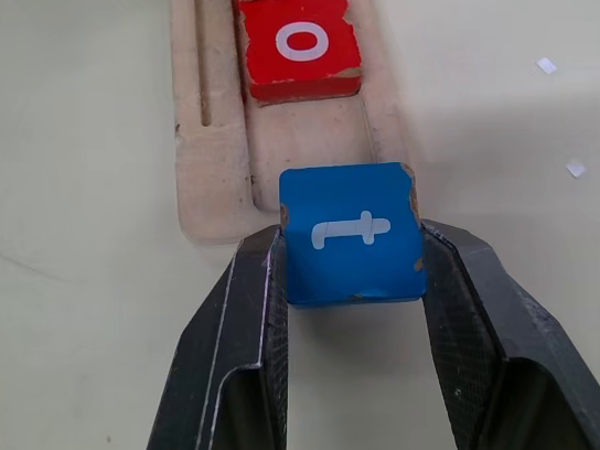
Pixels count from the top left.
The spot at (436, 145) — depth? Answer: Around 12.4 cm.
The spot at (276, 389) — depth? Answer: Around 6.6 cm.
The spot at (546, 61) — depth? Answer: Around 13.3 cm.
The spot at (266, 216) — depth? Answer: Around 11.2 cm.
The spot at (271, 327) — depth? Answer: Around 6.7 cm.
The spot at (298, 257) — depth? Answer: Around 9.3 cm.
